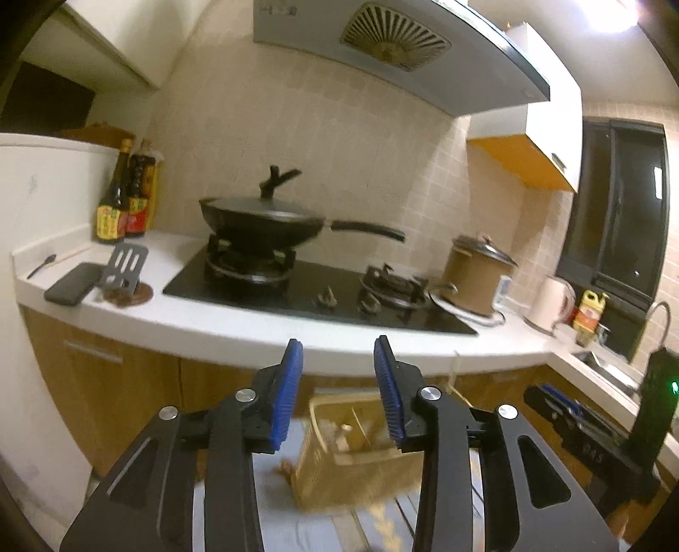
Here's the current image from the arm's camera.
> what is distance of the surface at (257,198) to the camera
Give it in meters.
The camera is 0.567 m from the surface at (257,198).
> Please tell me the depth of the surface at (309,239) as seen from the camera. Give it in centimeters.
Approximately 61.0 cm.
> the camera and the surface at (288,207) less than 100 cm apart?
Yes.
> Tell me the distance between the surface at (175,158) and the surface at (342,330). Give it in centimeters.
roughly 78.7 cm
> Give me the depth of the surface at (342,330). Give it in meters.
0.452 m or so.
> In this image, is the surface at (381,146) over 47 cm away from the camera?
Yes.
